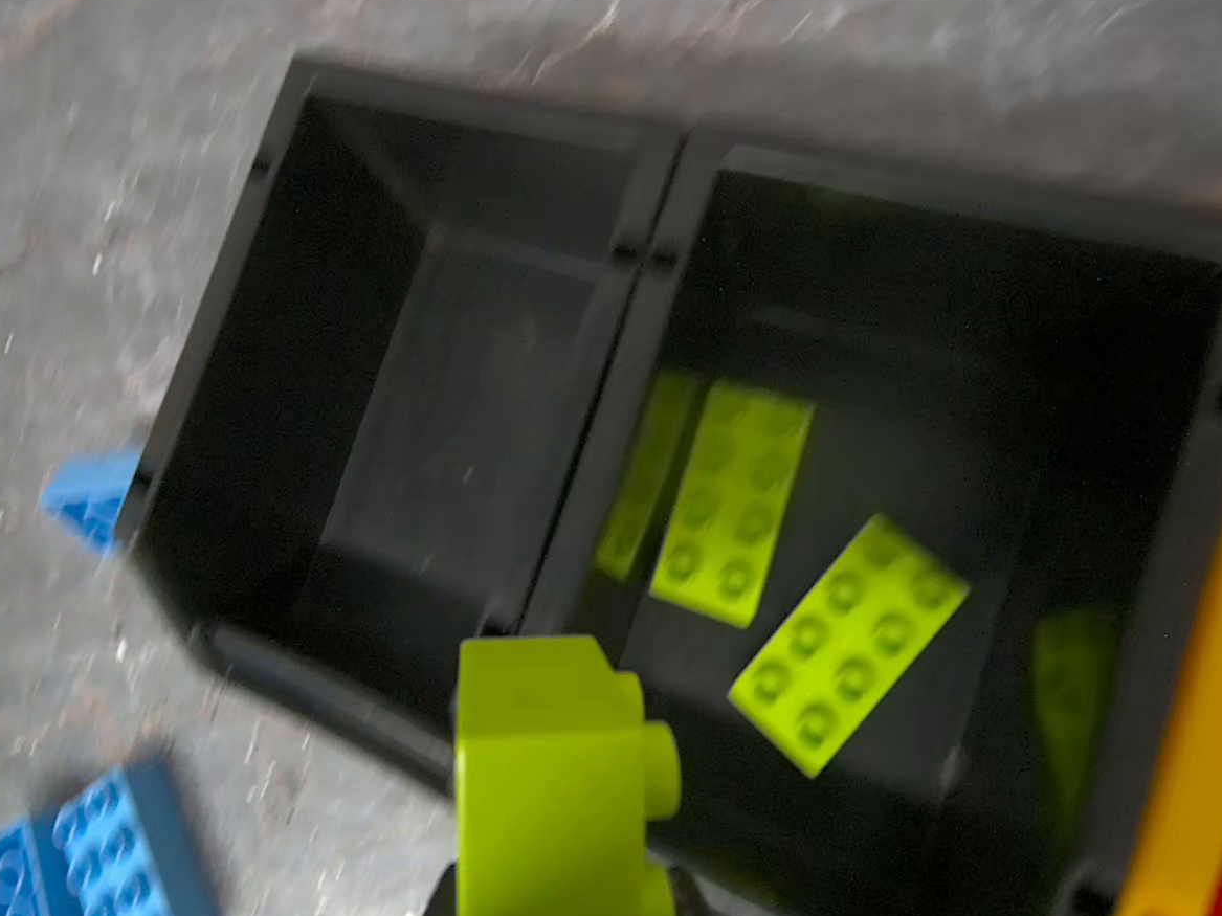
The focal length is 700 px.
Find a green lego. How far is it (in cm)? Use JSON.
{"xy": [866, 619], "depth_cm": 19.7}
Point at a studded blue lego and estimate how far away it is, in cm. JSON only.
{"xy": [118, 828], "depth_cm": 24.9}
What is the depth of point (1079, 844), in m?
0.124
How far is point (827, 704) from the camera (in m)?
0.196
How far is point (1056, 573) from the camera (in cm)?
17.1
